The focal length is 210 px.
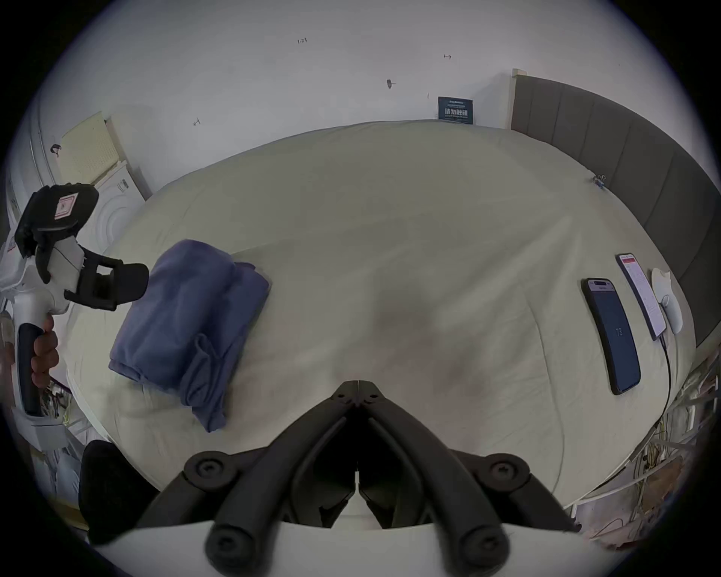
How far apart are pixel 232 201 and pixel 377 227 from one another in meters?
0.34

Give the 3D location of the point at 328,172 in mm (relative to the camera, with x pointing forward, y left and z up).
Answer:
(385, 65, 233)

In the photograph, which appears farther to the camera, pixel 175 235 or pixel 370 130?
pixel 370 130

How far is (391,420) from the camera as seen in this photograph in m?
0.07

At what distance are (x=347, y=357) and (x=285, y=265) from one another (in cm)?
13.1

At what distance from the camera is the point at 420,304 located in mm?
186

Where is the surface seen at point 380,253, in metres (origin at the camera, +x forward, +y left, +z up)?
(0.228, -0.021, 0.038)

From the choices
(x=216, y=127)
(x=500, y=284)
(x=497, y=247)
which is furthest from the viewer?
(x=216, y=127)

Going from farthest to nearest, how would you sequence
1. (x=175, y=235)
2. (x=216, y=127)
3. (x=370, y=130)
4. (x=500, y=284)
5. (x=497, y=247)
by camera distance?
(x=216, y=127) → (x=370, y=130) → (x=175, y=235) → (x=497, y=247) → (x=500, y=284)

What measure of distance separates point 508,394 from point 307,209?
0.33m

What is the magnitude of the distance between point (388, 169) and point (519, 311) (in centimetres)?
33.0

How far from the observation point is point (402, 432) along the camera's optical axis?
58mm

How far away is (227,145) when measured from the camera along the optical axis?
2.656ft

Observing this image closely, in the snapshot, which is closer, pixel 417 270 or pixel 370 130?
pixel 417 270

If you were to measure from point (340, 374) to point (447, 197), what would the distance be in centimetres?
27.9

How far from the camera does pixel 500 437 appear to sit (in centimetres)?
10.9

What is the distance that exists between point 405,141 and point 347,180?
27.9 cm

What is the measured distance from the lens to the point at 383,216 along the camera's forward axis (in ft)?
0.88

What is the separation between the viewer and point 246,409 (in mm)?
146

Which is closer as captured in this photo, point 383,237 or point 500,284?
point 500,284

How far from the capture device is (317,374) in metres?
0.16

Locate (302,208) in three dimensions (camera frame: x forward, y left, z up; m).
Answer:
(0.306, 0.089, 0.124)

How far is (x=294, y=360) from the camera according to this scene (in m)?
0.17
